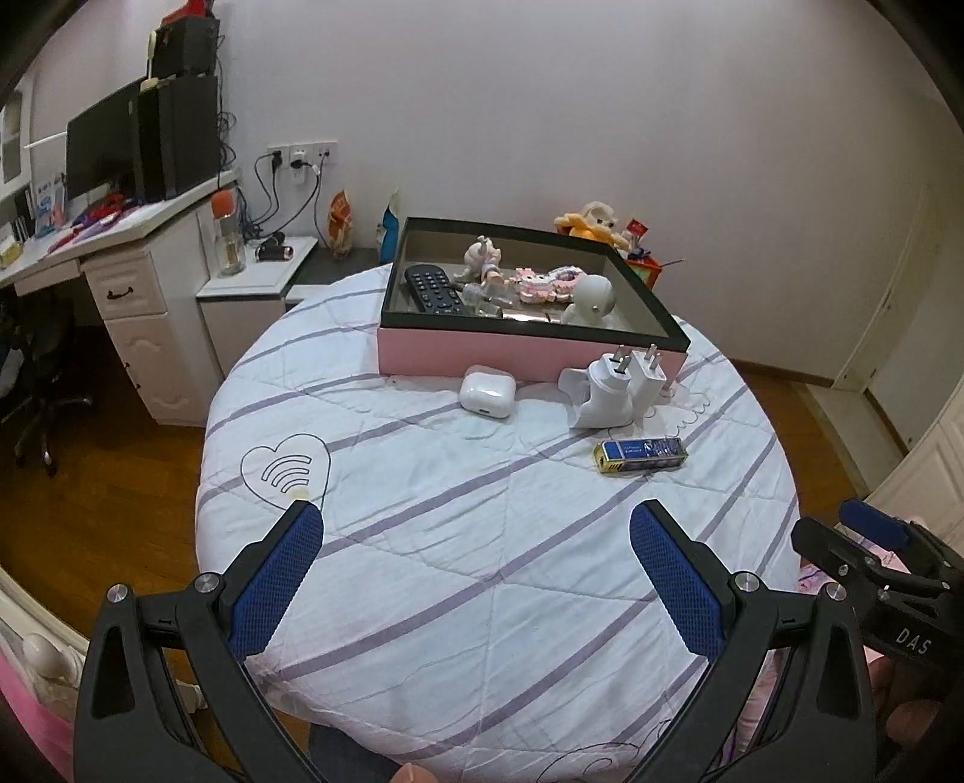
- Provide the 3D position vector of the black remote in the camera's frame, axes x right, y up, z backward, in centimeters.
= (-4.4, 11.2, -37.6)
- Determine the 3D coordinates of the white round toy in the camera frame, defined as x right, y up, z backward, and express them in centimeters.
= (11.5, 9.4, -33.3)
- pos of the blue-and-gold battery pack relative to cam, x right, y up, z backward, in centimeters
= (12.8, -4.5, -26.1)
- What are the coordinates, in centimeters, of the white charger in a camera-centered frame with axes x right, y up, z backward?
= (14.5, 1.6, -27.9)
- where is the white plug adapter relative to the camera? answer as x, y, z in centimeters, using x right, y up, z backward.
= (9.9, -0.1, -27.3)
